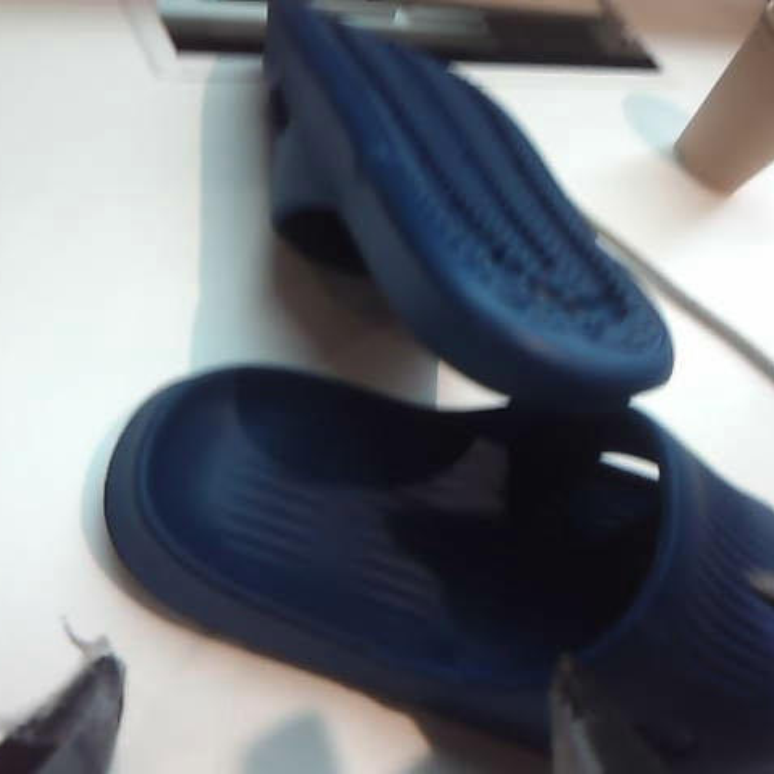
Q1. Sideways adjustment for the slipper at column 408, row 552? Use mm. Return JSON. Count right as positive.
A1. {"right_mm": 10}

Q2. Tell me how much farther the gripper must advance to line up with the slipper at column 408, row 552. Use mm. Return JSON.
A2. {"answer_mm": 119}

